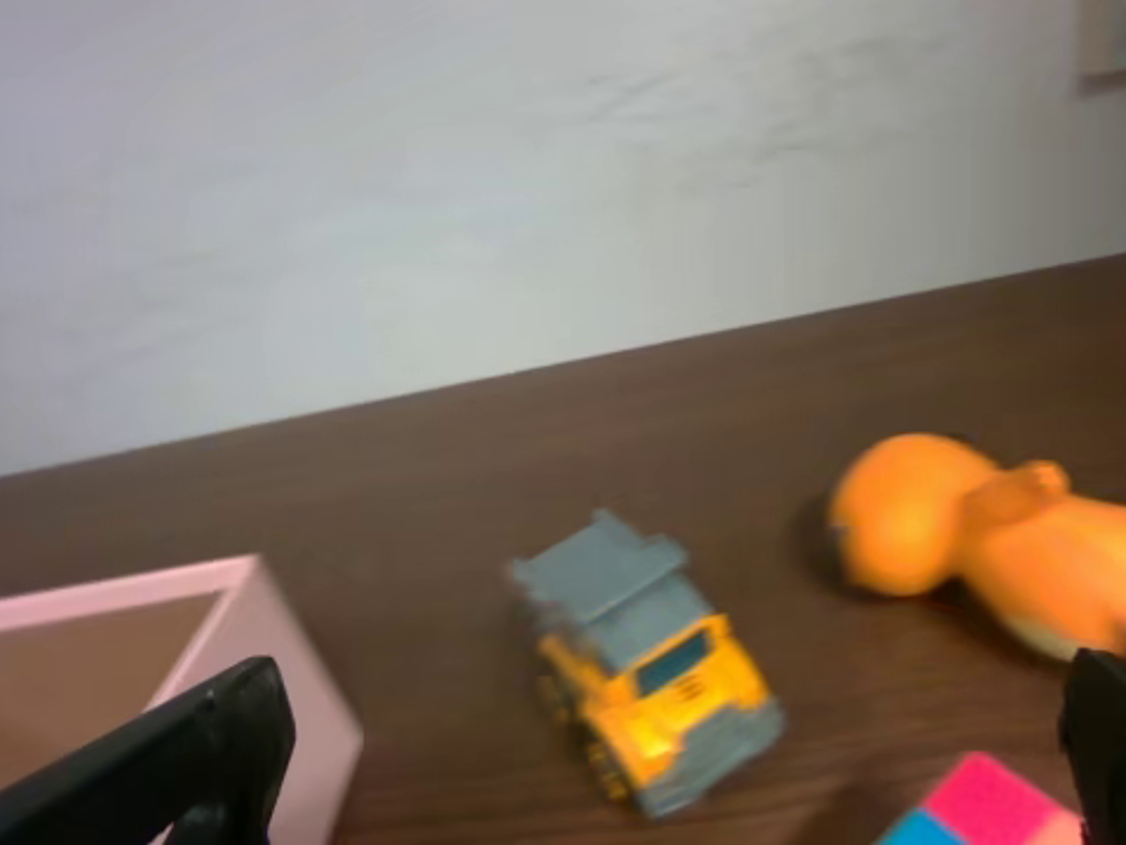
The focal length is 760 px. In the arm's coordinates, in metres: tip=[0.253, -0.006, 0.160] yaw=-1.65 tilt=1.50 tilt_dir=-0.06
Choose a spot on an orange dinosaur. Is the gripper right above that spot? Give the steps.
Orange dinosaur: pixel (1089, 571)
Spot straight below the gripper: below the picture
Offset right in the picture ≈ 0.124 m
Offset up in the picture ≈ 0.133 m
Picture right, in the arm's axes = (cos(yaw), sin(yaw)) = (cos(-1.65), sin(-1.65)) = (-0.079, -0.997)
Picture up, in the arm's axes = (-sin(yaw), cos(yaw)) = (0.997, -0.079)
Move = offset right * picture right + offset up * picture up = 0.124 * (-0.079, -0.997) + 0.133 * (0.997, -0.079) = (0.123, -0.134) m
Goal = tip + move = (0.253, -0.006) + (0.123, -0.134) = (0.376, -0.140) m
Distance to move = sqrt(0.123^2 + (-0.134)^2) = 0.182 m
Lined up (within 0.02 m)? 0.182 >= 0.02, so no
